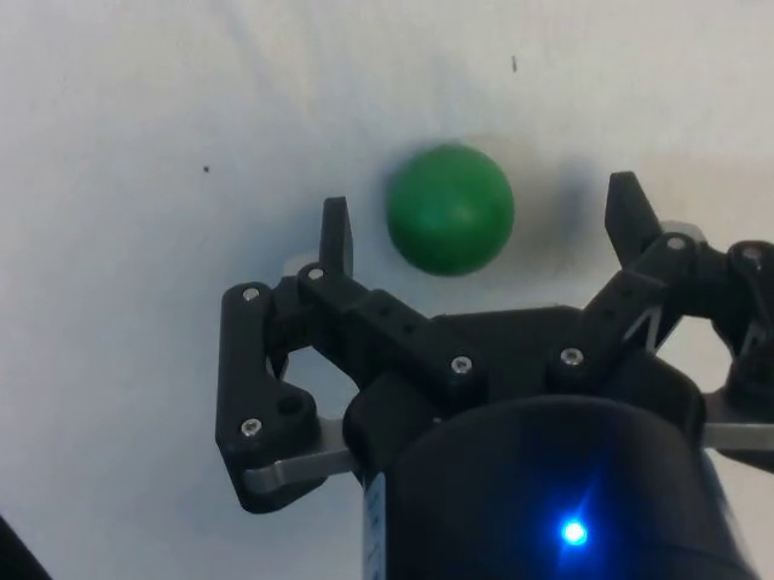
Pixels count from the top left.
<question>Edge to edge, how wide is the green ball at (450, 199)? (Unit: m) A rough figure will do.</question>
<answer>Maybe 0.04 meters.</answer>
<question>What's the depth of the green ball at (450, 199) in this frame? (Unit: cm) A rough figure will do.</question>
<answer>About 23 centimeters from the camera.</answer>
